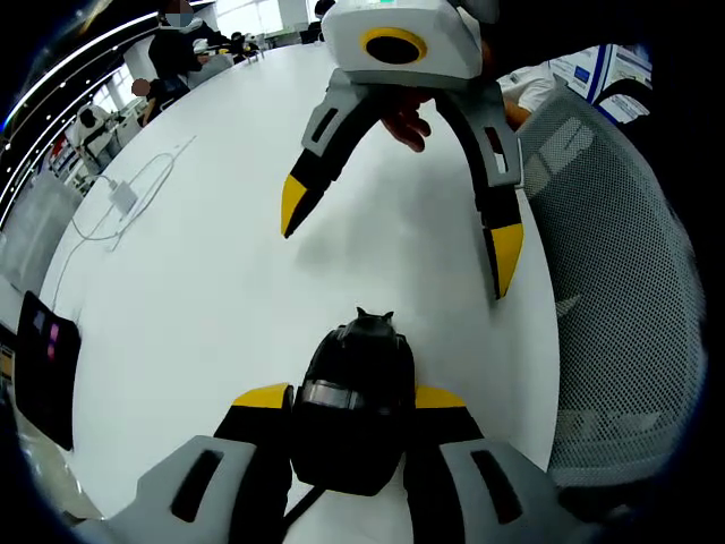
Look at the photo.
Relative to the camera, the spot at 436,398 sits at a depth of 9 centimeters.
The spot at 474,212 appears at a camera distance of 23 centimeters.
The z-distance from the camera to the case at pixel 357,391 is 8 centimeters.
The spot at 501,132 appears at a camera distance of 10 centimeters.
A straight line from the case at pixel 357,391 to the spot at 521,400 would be 16 centimeters long.
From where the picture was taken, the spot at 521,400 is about 14 centimeters away.
